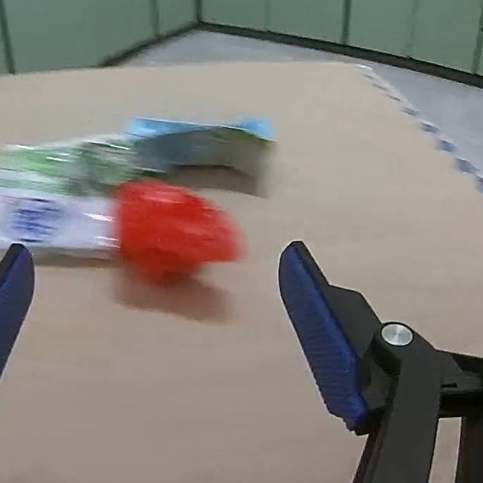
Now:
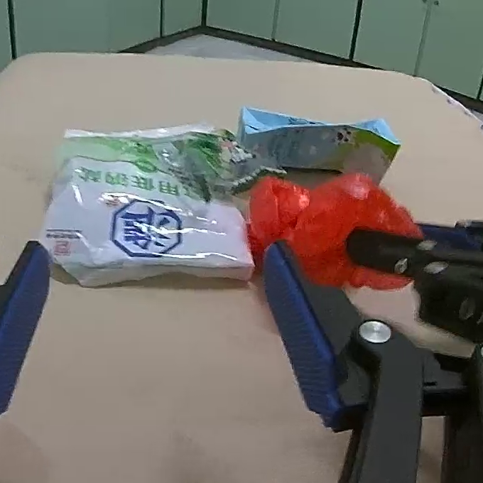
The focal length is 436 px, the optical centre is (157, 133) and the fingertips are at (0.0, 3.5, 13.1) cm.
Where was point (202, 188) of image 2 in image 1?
[91, 188]
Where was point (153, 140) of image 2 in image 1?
[61, 149]
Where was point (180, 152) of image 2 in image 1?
[74, 159]
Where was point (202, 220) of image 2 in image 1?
[87, 215]
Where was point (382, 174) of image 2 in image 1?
[263, 167]
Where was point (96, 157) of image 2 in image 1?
[9, 167]
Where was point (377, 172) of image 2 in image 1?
[256, 166]
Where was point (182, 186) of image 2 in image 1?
[75, 187]
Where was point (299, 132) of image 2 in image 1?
[181, 135]
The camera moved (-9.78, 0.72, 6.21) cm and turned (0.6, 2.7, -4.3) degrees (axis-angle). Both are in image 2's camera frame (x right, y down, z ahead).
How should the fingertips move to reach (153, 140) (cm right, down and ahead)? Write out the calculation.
Match in image 1: (61, 149)
Lens distortion: small
With the camera's turn undone = (61, 149) rotated by (-0.6, -2.7, 4.3) degrees = (38, 146)
Parallax in x = 38 - 153 = -115 px
Pixels from centre = 38 - 157 = -119 px
Depth = (focal length * move right - pixels from centre * move ahead) / parallax = (436 * (-9.78) - (-119) * 6.21) / (-115) = (-4264.08 - (-738.99)) / (-115) = -3525.09 / (-115) = 30.7 cm
Right of the camera = (x - centre x) * depth / focal length = (153 - 157) * 30.7 / 436 = -0.3 cm
Down from the camera = (y - centre y) * depth / focal length = (140 - 133) * 30.7 / 436 = 0.5 cm
From the fingertips = (right, down, depth) - fingertips = (-0.3, 0.5, 30.7) - (0.0, 3.5, 13.1) = (-0.3, -3.0, 17.6) cm
Between the fingers? no
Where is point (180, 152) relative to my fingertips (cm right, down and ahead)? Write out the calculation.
Match in image 1: (74, 159)
Lens distortion: small
With the camera's turn undone = (74, 159) rotated by (-0.6, -2.7, 4.3) degrees = (51, 157)
Parallax in x = 51 - 180 = -129 px
Pixels from centre = 51 - 157 = -106 px
Depth = (focal length * move right - pixels from centre * move ahead) / parallax = (436 * (-9.78) - (-106) * 6.21) / (-129) = (-4264.08 - (-658.26)) / (-129) = -3605.82 / (-129) = 28.0 cm
Right of the camera = (x - centre x) * depth / focal length = (180 - 157) * 28.0 / 436 = 1.5 cm
Down from the camera = (y - centre y) * depth / focal length = (152 - 133) * 28.0 / 436 = 1.2 cm
From the fingertips = (right, down, depth) - fingertips = (1.5, 1.2, 28.0) - (0.0, 3.5, 13.1) = (1.5, -2.3, 14.9) cm
Between the fingers? no
